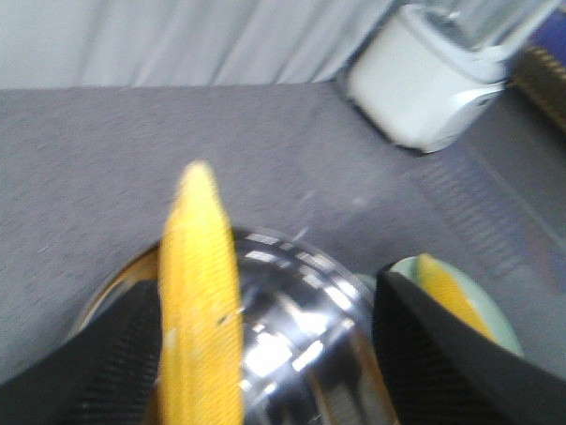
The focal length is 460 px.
Q: is the spot at pixel (76, 151) closer than 29 centimeters to the camera
(Y/N)
A: N
Q: Please report the distance between the lens and the spot at pixel (149, 71). Report lengths in centimeters. Digits only.
A: 57
Q: Which is farther from the spot the photo was taken from, the spot at pixel (562, 171) or the spot at pixel (160, 376)?
A: spot at pixel (562, 171)
Q: Verify: the spot at pixel (315, 292) has smaller depth from the camera than the spot at pixel (389, 158). (Y/N)
A: Y
Q: Find the depth of the spot at pixel (341, 56). Report lengths in centimeters. Digits only.
A: 79
Q: Can you measure the spot at pixel (389, 158) to the spot at pixel (160, 376)? Report lengths in centimeters. Digits only.
A: 61
